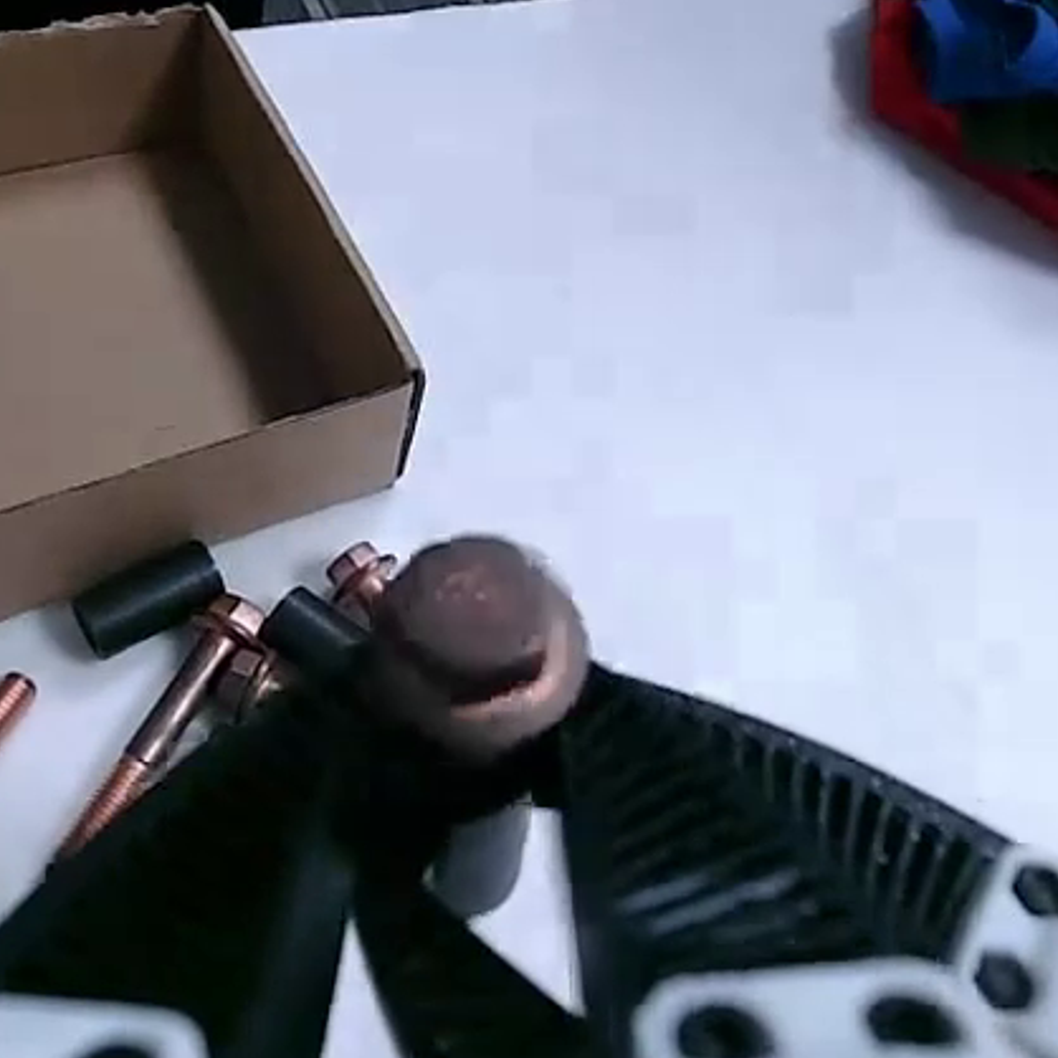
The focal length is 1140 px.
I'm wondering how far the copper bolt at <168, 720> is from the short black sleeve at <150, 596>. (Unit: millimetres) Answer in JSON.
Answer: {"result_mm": 31}
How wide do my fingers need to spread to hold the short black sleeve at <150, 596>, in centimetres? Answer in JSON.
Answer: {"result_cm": 1.8}
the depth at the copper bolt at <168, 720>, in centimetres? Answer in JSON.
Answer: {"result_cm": 27.4}
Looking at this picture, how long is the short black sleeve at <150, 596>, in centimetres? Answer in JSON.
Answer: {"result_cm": 3.5}
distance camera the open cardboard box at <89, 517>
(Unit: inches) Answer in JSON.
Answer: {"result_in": 10.5}
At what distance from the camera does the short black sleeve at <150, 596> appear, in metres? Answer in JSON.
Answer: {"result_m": 0.282}
